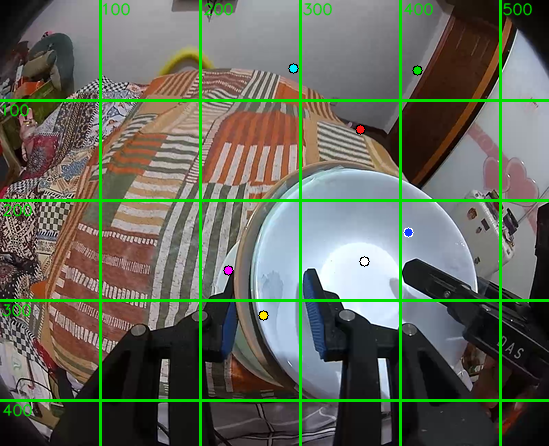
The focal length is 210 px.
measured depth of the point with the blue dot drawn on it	0.136 m
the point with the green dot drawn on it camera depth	1.382 m
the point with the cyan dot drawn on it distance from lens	1.298 m
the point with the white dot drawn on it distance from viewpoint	0.141 m
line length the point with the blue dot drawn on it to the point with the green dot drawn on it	2.450 m
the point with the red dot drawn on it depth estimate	2.006 m
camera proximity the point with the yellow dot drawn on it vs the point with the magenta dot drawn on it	the point with the yellow dot drawn on it
